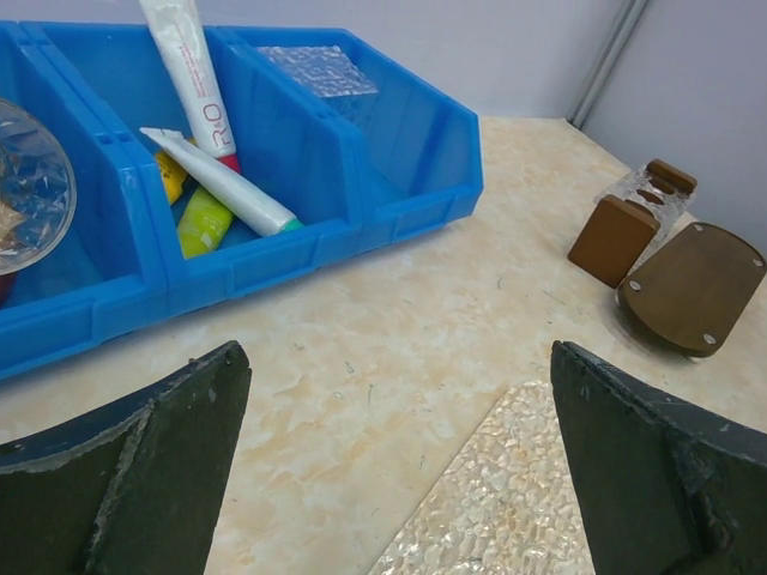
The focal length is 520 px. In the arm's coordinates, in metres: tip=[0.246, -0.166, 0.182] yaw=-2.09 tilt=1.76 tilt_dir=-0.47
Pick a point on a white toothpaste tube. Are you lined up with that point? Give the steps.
White toothpaste tube: pixel (212, 131)
Spot straight below the gripper: below the image
Offset right in the image ~ -0.140 m
Offset up in the image ~ 0.329 m
Image right, in the arm's axes = (cos(yaw), sin(yaw)) = (cos(-2.09), sin(-2.09)) = (-0.496, -0.868)
Image up, in the arm's axes = (-sin(yaw), cos(yaw)) = (0.868, -0.496)
Move = offset right * image right + offset up * image up = -0.140 * (-0.496, -0.868) + 0.329 * (0.868, -0.496) = (0.355, -0.042) m
Target = tip + move = (0.246, -0.166) + (0.355, -0.042) = (0.601, -0.208) m
Length of the move = sqrt(0.355**2 + (-0.042)**2) = 0.357 m
Lined up (within 0.02 m)? 0.357 >= 0.02, so no
